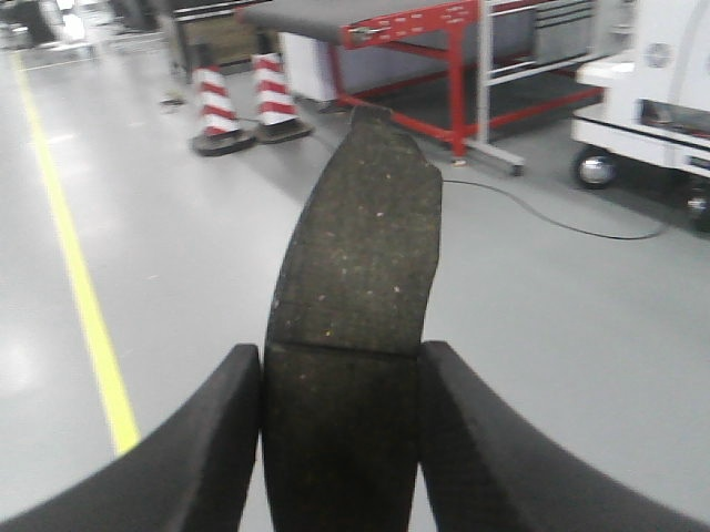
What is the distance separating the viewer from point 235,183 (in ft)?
9.572

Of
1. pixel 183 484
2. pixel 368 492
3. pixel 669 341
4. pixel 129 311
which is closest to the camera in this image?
pixel 183 484

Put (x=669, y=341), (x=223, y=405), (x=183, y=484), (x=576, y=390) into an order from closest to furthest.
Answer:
(x=183, y=484) → (x=223, y=405) → (x=576, y=390) → (x=669, y=341)

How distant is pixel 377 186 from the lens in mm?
144

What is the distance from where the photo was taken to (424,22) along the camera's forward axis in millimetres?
2462

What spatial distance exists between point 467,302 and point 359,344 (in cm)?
178.5

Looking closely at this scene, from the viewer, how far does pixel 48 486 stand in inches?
52.77

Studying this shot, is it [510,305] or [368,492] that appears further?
[510,305]

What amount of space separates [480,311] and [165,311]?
1.086 metres

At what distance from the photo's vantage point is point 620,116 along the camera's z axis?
2.209 metres

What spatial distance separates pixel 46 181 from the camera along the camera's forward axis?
320.2 centimetres

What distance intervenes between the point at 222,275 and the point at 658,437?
149.7 cm

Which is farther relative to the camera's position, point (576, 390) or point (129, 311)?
point (129, 311)

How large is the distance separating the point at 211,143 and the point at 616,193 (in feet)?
7.325

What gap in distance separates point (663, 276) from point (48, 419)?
6.426 feet

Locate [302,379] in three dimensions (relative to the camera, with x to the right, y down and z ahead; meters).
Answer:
(-0.008, 0.029, 0.114)

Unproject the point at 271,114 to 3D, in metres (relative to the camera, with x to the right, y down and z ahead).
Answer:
(-0.441, -0.800, 3.436)

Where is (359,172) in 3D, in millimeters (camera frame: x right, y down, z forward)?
(5, -18, 139)

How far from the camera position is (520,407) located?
140.6 cm

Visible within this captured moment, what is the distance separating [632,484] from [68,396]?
1.493 m

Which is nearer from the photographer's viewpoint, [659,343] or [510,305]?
[659,343]

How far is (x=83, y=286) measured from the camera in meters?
2.134

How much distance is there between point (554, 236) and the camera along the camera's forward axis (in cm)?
214.9
